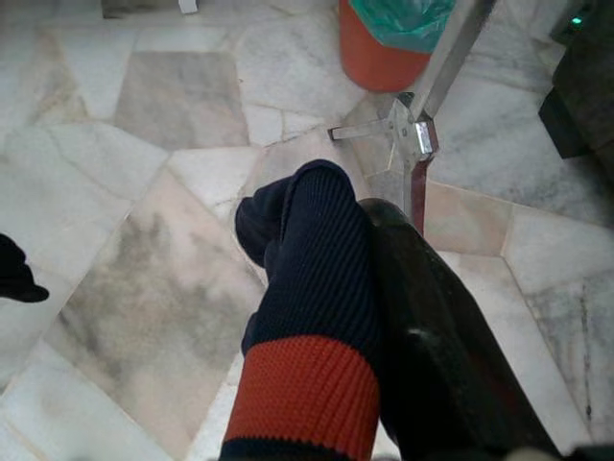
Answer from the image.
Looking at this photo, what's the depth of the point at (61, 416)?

24.4 in.

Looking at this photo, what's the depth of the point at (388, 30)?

24.4 in.

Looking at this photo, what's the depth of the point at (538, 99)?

33.7 in.

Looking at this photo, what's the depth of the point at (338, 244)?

2.6 in.

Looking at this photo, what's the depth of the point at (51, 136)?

31.8 in.

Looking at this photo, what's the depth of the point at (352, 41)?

29.6 in.

